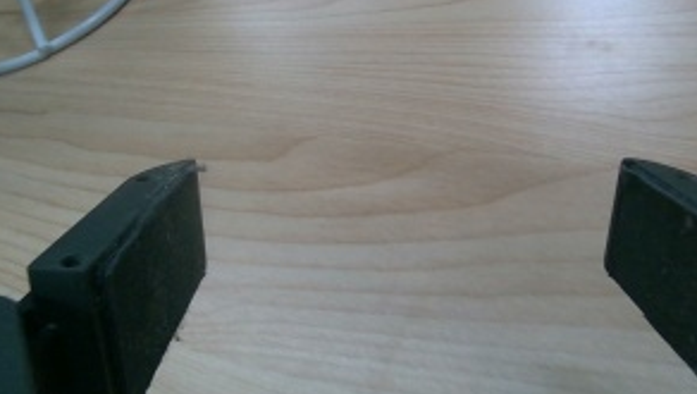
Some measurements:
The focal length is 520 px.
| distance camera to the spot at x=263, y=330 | 157 millimeters. |
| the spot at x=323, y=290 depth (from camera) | 160 millimeters. |
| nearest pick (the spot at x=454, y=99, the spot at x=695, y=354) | The spot at x=695, y=354. |
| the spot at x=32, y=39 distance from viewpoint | 289 millimeters. |
